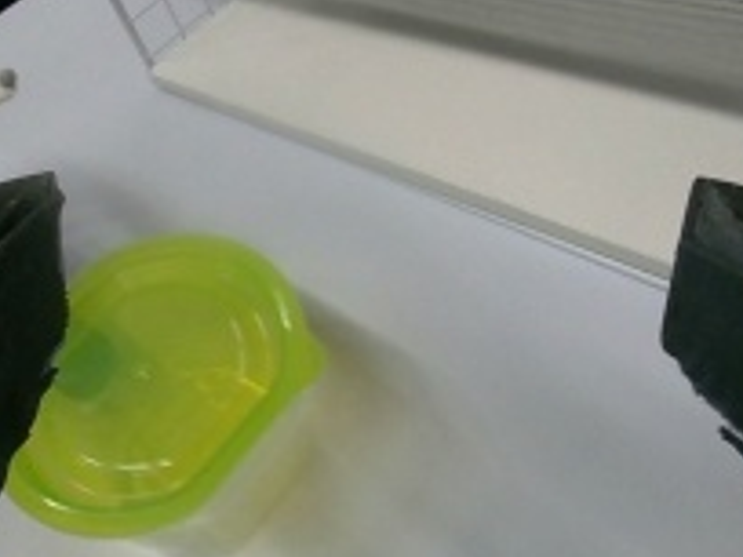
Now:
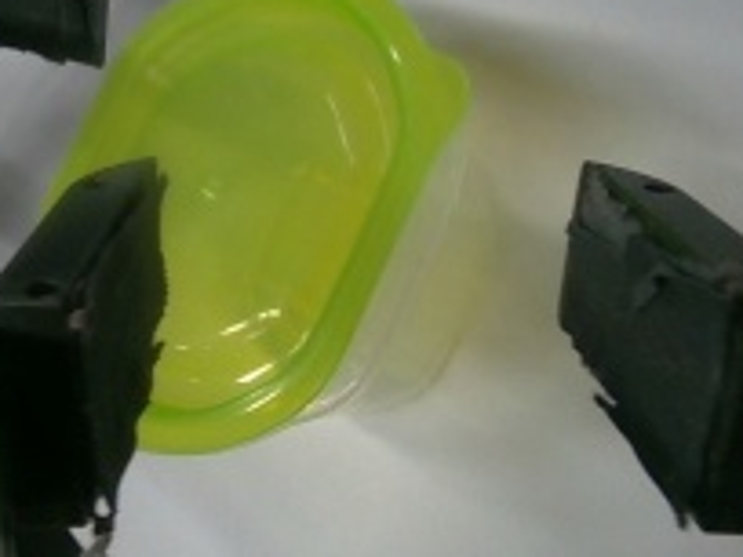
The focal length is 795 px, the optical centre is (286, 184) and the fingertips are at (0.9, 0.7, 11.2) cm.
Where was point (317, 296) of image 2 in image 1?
[197, 459]
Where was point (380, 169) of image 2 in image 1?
[261, 390]
